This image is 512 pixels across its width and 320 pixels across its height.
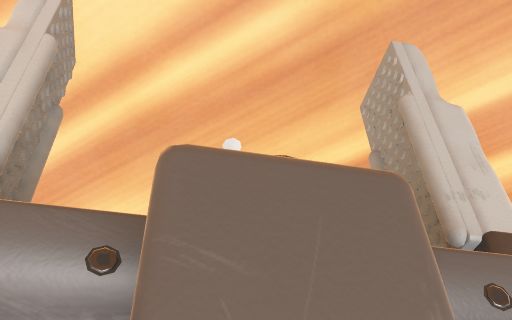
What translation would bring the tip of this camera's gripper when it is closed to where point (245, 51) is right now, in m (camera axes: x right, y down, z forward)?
(0.003, -0.009, 0.042)

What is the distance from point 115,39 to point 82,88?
1.18 inches

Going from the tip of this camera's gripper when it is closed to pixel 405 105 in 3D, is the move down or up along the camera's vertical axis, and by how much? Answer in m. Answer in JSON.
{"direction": "down", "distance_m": 0.020}

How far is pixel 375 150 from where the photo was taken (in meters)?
0.150

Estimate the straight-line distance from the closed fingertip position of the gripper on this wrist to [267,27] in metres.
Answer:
0.040

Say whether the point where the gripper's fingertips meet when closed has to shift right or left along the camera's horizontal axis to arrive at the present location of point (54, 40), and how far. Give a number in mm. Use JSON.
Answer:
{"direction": "left", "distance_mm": 41}

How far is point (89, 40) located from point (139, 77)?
2.4 cm

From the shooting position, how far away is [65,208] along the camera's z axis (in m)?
0.073

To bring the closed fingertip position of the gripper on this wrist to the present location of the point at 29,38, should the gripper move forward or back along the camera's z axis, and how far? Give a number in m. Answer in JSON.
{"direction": "back", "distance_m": 0.040}

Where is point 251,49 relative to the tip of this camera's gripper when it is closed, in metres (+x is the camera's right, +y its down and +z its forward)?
(0.006, -0.010, 0.042)

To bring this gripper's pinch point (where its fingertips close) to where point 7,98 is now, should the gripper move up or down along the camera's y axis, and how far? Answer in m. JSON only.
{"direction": "down", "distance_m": 0.022}

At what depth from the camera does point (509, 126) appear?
0.230 m

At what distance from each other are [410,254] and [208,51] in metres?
0.158

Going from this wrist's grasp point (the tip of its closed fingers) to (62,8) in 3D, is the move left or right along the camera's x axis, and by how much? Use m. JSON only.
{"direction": "left", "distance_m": 0.043}

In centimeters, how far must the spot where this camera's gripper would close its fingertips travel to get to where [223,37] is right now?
4.0

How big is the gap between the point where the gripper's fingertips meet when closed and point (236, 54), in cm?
4.4

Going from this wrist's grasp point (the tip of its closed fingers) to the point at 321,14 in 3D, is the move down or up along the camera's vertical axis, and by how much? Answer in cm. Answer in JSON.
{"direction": "up", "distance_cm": 2.1}

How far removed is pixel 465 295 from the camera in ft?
0.253

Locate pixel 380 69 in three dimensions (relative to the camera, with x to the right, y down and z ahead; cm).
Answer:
(4.0, -2.9, 15.6)

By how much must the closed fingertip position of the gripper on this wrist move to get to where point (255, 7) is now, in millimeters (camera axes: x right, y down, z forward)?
(7, -23, 29)
